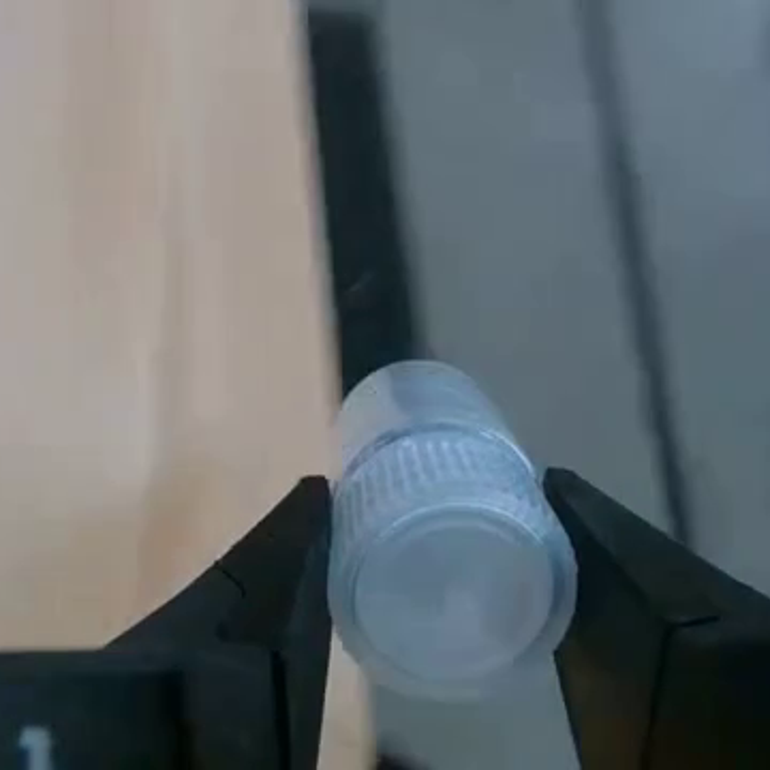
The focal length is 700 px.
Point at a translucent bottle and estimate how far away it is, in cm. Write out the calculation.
Position in the image: (454, 559)
Opposite edges: (334, 530), (563, 530)
Apparent span = 563 - 334 = 229 px
Physical span ≈ 2.8 cm
Depth = focal length · physical span / apparent span = 700 · 2.8 / 229 = 8.6 cm
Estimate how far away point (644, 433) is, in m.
1.234
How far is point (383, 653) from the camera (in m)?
0.086
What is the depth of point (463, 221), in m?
1.130
